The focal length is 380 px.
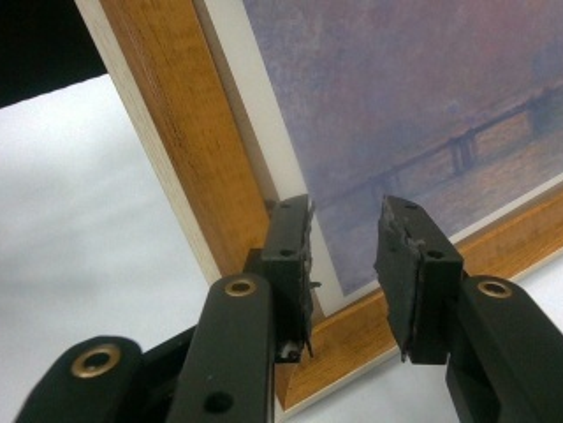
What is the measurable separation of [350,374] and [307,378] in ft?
0.06

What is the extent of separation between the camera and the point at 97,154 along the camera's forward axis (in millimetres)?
326

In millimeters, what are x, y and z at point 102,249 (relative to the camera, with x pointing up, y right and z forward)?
(-24, -111, 247)

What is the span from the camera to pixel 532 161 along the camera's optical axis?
0.17 meters

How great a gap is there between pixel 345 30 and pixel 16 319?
0.741 ft

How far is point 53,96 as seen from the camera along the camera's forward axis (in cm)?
41.2

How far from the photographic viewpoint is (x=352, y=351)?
0.16 metres

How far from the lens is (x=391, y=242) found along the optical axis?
92mm

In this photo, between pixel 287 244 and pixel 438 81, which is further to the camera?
pixel 438 81

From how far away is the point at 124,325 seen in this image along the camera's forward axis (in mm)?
205

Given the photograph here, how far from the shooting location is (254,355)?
5.4cm

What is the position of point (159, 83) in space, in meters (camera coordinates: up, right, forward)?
(0.028, -0.026, 0.085)

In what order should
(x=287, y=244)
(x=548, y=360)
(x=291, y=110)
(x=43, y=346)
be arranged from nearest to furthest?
(x=548, y=360)
(x=287, y=244)
(x=291, y=110)
(x=43, y=346)

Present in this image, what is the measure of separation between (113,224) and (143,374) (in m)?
0.22

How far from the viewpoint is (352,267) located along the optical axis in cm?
16.0

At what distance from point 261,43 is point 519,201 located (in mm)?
153

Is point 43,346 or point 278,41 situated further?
point 43,346

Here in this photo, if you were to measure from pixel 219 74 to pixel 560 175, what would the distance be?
179 millimetres

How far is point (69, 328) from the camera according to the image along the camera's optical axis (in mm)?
209

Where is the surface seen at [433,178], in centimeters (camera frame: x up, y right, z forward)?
(1.4, 6.6, 16.1)

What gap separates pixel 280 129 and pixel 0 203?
0.903 feet

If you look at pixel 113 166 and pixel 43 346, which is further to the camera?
pixel 113 166

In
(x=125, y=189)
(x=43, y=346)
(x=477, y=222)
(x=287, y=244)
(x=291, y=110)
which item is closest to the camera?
(x=287, y=244)
